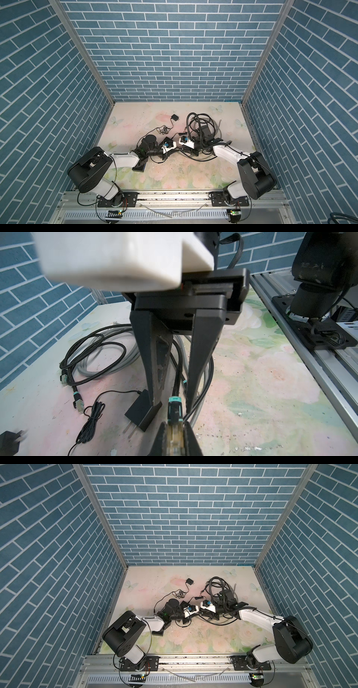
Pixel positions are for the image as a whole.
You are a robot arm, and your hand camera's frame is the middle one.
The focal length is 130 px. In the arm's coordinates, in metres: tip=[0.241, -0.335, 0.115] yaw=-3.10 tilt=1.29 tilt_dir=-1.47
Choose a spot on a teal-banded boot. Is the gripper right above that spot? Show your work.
Teal-banded boot: at (175, 409)
Going straight down, the gripper lands at: (173, 427)
Gap right in the picture ≈ 0.002 m
Gap up in the picture ≈ 0.010 m
Picture right, in the arm's axes = (cos(yaw), sin(yaw)) = (cos(-3.10), sin(-3.10)) = (-0.999, -0.042)
Picture up, in the arm's axes = (-sin(yaw), cos(yaw)) = (0.042, -0.999)
Move = gap right · picture right + gap up · picture up = 0.002 · (-0.999, -0.042) + 0.010 · (0.042, -0.999) = (-0.002, -0.010) m
Goal = tip + move = (0.241, -0.335) + (-0.002, -0.010) = (0.239, -0.345) m
Distance to move = √((-0.002)² + (-0.010)²) = 0.010 m
Lined up (within 0.02 m)? 0.010 < 0.02, so yes
